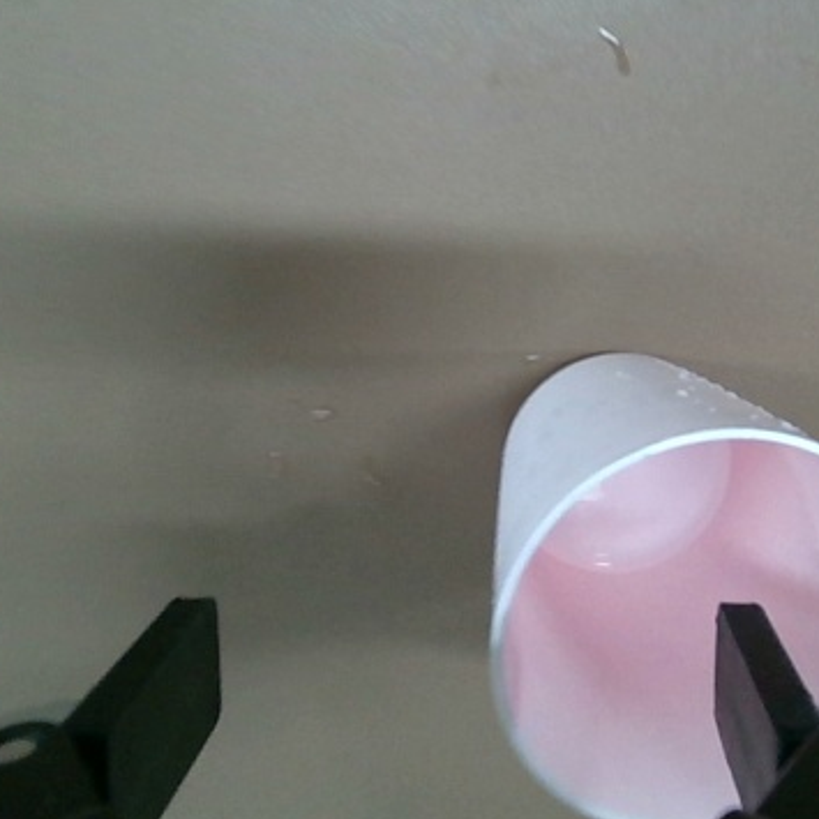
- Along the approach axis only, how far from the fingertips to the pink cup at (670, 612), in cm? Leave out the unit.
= 4.5
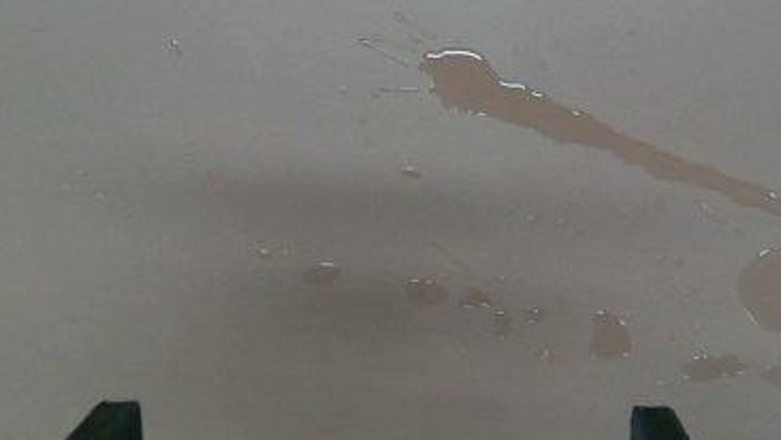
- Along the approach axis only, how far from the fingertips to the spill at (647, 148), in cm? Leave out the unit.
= 40.9
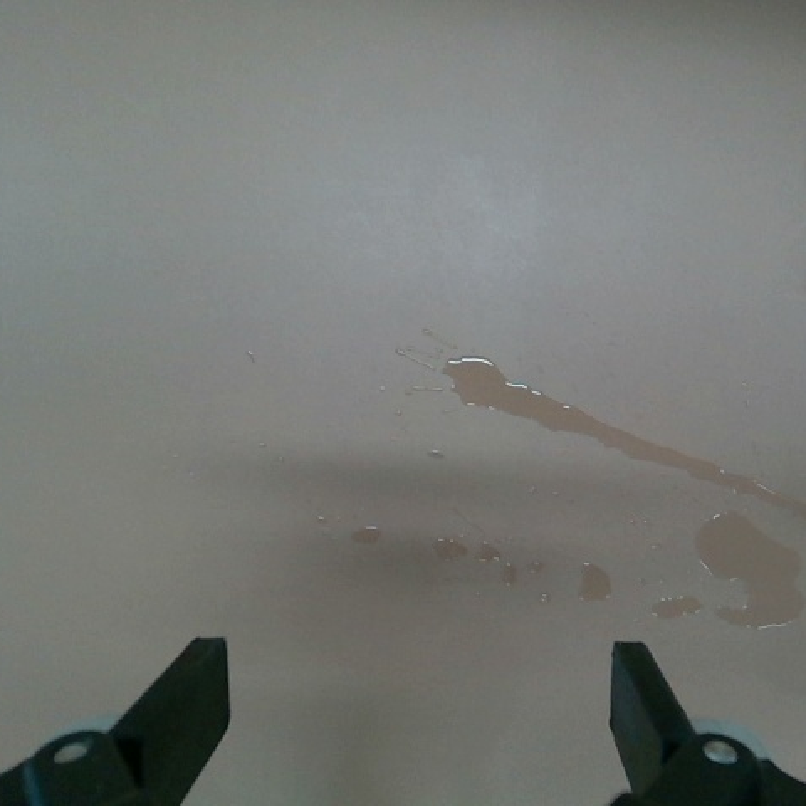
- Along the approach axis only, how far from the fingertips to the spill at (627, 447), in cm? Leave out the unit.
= 40.9
